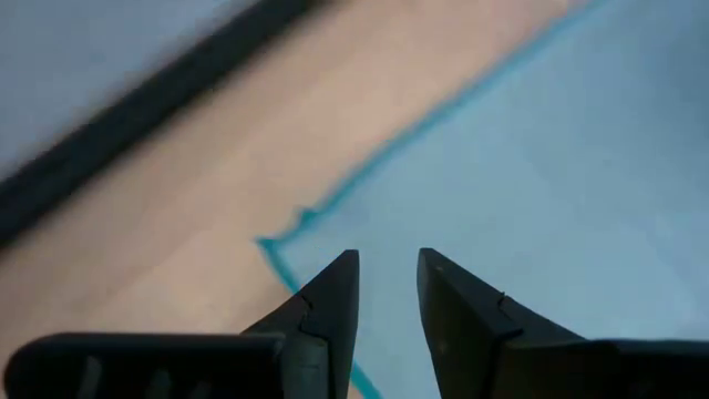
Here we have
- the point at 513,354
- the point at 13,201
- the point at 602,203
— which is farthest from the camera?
the point at 602,203

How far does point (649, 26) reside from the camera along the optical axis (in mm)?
222

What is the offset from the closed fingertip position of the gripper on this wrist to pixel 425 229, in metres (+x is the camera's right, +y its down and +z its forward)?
(0.026, -0.005, 0.081)

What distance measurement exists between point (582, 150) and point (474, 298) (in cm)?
17.7

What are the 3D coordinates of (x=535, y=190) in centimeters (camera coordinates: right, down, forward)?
(9.9, -0.7, 19.8)

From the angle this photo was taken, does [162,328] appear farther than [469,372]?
Yes

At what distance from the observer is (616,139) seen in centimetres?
20.7

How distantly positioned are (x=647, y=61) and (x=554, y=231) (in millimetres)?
126

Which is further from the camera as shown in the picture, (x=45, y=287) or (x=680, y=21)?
(x=680, y=21)

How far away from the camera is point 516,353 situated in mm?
52

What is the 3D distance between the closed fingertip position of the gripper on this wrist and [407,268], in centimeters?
8.0

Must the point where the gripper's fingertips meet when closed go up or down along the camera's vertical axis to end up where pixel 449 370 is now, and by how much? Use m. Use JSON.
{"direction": "down", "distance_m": 0.018}

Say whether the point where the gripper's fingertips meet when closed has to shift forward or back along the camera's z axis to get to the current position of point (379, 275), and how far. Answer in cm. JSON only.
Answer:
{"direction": "forward", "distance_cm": 7.5}

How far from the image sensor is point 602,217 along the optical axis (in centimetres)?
19.8

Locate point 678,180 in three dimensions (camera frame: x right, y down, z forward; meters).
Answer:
(0.186, -0.014, 0.206)

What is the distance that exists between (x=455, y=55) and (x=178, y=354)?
8.46 inches

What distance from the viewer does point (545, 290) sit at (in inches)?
7.46

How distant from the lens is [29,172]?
175 millimetres

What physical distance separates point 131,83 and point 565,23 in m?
0.253

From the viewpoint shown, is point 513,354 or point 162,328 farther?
point 162,328

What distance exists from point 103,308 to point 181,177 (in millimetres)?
73

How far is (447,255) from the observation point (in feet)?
0.620

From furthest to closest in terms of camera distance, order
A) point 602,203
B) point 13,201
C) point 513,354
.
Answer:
point 602,203
point 13,201
point 513,354

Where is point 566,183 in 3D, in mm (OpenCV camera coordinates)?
(118, -11, 200)

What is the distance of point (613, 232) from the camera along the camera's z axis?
198 millimetres

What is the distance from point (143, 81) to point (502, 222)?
205 millimetres

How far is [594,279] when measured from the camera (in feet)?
0.631
